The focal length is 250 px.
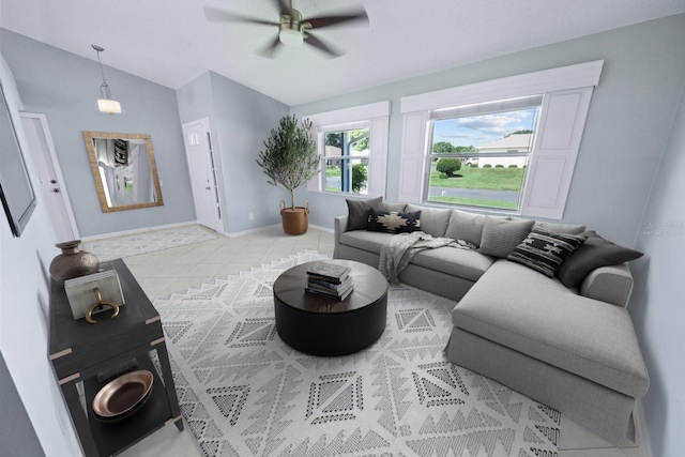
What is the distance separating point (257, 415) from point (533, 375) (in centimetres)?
154

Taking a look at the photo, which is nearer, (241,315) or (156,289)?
(241,315)

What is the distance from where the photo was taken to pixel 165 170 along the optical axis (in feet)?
15.7

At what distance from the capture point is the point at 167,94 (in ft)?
15.1

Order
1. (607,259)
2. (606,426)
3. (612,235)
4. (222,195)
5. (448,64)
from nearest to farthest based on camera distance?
(606,426), (607,259), (612,235), (448,64), (222,195)

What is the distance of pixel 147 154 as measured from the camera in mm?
4527

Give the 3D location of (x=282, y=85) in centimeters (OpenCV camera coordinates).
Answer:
(-96, -229, 399)

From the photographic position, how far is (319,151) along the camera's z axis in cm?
469

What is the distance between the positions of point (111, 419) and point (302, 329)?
0.98m

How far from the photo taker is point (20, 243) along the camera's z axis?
3.35ft

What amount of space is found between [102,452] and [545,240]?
302 centimetres

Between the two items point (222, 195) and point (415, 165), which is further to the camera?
point (222, 195)

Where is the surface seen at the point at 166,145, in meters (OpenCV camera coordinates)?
(-3.32, -1.58, 4.72)

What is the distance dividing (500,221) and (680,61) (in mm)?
1670

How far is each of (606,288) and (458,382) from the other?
3.79 feet

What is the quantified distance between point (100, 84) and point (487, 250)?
605 centimetres

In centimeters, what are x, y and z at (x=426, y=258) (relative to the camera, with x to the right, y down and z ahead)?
(84, 30, 250)

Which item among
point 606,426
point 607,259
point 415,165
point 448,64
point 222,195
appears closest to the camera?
point 606,426

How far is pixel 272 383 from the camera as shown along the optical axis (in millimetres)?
1542

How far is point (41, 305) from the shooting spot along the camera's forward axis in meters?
1.07

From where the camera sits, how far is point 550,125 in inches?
98.5

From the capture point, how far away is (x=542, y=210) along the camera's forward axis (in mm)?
2680

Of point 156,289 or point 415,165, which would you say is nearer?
point 156,289
